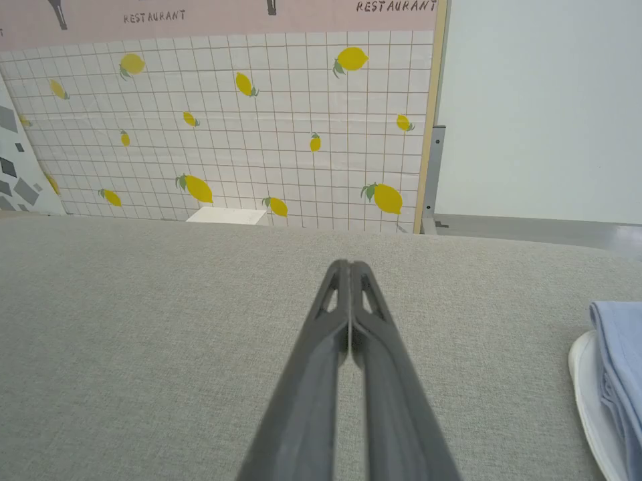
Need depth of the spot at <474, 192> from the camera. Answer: roughly 1.042 meters
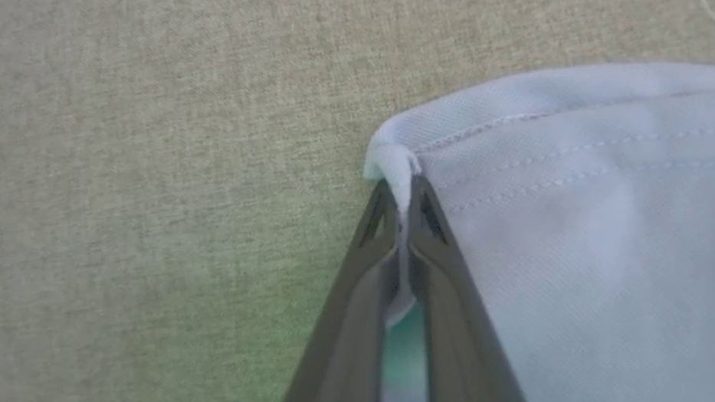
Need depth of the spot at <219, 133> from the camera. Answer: roughly 0.105 meters
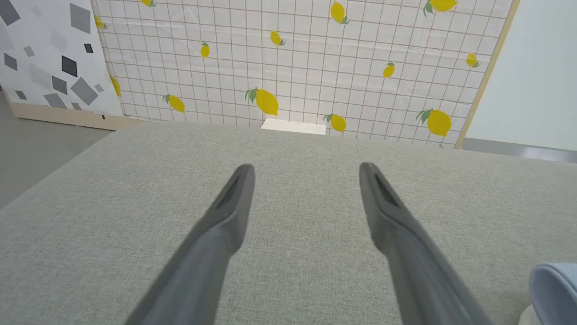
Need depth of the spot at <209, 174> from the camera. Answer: roughly 0.323 meters
